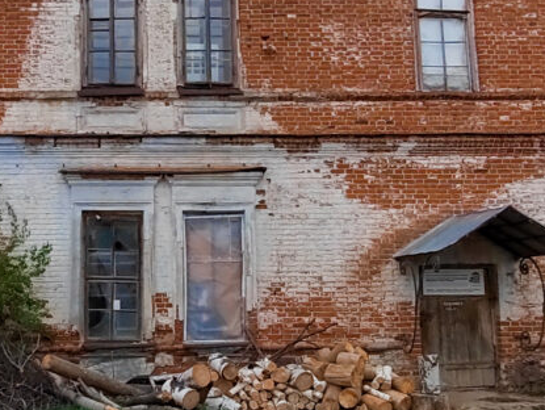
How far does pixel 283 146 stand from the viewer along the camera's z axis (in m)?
10.8

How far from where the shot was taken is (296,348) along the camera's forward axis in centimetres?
1055

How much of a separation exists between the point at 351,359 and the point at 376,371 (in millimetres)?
435

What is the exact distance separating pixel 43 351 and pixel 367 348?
4104mm

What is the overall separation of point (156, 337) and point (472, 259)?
4335 millimetres

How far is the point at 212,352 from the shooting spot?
10.4 m

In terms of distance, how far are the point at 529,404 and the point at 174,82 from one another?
5911 mm

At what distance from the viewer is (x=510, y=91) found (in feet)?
37.4

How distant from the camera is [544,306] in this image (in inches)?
437

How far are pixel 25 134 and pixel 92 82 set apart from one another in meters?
1.17

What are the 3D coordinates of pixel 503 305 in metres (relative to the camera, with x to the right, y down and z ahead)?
(3.00, 1.30, 11.32)

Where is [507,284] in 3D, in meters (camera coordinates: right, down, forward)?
(3.07, 1.03, 11.37)

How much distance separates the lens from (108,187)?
10.3 m

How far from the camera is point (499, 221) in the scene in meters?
10.4

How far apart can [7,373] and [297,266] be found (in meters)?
3.97

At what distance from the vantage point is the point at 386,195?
36.1 feet

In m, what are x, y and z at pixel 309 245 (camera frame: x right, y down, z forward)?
(0.45, 0.51, 10.75)

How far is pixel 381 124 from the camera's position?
1104 cm
